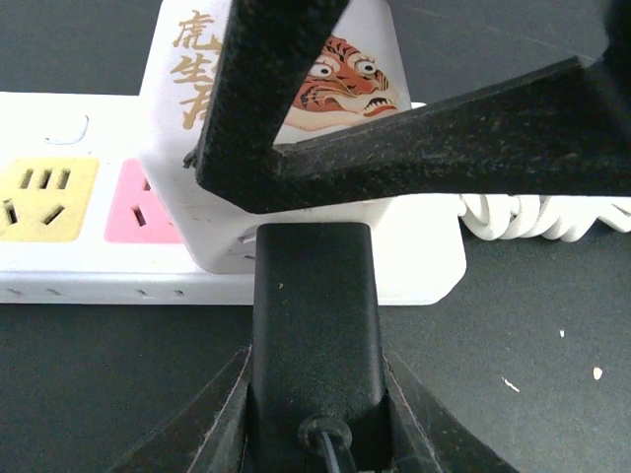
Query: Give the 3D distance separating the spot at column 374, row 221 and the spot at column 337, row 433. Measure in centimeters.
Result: 4.6
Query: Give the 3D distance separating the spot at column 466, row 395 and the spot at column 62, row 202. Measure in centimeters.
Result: 15.3
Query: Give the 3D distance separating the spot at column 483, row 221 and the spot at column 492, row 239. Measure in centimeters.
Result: 1.1
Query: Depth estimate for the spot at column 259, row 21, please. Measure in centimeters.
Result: 3.7
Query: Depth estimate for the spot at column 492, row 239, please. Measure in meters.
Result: 0.148
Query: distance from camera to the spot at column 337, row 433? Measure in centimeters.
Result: 7.2
